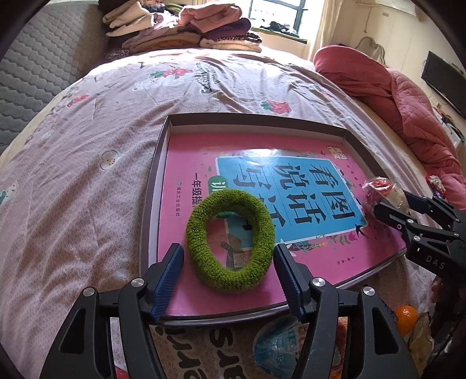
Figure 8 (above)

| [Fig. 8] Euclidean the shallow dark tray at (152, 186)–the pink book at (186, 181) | 1.7 inches |
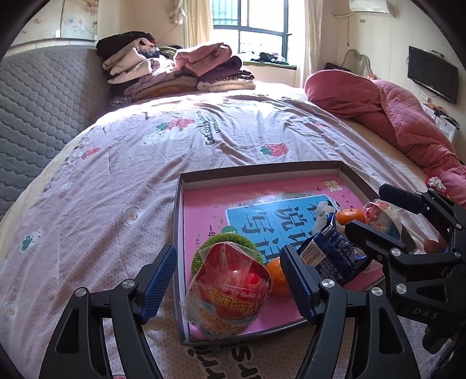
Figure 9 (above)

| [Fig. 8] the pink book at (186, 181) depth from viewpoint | 7.0 inches |
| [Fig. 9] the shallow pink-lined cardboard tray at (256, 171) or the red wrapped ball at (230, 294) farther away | the shallow pink-lined cardboard tray |
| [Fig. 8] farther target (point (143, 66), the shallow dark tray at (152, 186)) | point (143, 66) |
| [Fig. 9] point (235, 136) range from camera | 16.5 inches |
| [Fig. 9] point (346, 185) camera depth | 11.2 inches |
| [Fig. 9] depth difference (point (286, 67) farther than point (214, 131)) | 69.9 inches |
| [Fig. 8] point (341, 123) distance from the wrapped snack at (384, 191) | 10.3 inches |
